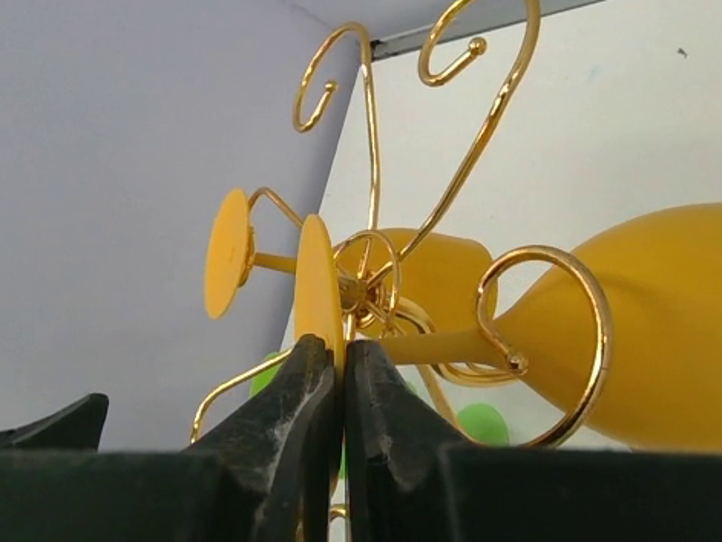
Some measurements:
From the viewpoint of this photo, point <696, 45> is 50.3 cm away.
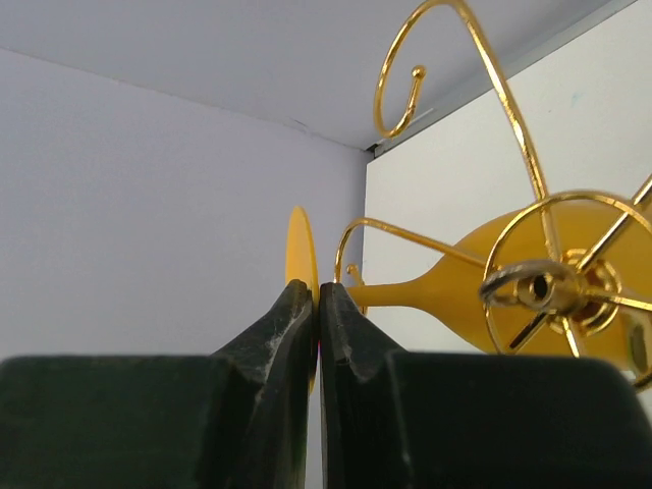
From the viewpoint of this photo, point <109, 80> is 65.4 cm away.
